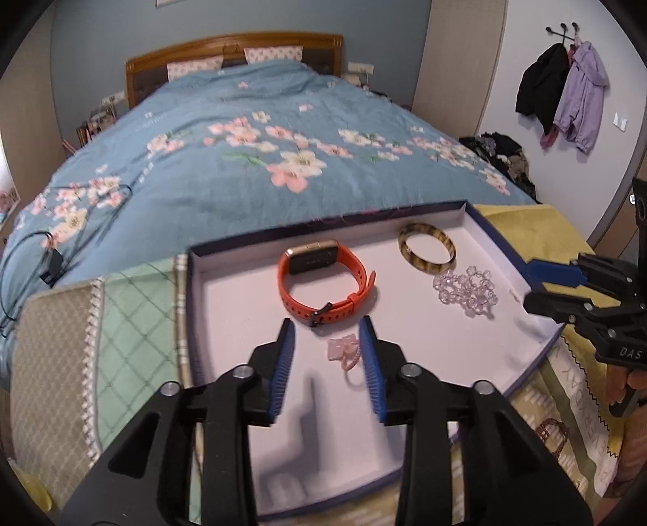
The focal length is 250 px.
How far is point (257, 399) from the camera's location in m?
0.067

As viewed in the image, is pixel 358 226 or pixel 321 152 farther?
pixel 321 152

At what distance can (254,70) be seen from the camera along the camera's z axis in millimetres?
1266

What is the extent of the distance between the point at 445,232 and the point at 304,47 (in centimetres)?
201.7

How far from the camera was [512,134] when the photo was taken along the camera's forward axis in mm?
1215

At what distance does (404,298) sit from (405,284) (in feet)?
0.046

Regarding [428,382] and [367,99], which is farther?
[367,99]

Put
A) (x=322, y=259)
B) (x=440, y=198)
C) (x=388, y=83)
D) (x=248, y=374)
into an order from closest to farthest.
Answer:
(x=248, y=374), (x=322, y=259), (x=440, y=198), (x=388, y=83)

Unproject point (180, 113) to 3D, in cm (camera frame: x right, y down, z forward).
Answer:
(-50.5, -51.1, 64.4)

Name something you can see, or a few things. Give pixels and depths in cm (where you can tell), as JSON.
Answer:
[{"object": "shallow white tray", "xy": [194, 283], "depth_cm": 16.8}, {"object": "orange watch", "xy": [324, 283], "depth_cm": 19.5}, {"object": "black cable", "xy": [53, 259]}, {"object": "bow", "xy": [345, 351], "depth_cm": 15.8}, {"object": "dark beaded necklace", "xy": [553, 436]}, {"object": "clear bead bracelet", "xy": [465, 289]}]

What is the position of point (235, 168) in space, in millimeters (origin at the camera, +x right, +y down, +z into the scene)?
(-159, -161, 393)

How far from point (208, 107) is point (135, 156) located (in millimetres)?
299

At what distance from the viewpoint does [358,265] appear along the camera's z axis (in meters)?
0.189

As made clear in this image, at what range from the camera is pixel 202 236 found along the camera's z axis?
32.2 centimetres

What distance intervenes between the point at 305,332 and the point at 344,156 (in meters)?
0.471

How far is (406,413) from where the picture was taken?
0.063m

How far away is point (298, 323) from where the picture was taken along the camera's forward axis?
170mm

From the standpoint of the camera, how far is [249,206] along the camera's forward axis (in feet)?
1.190
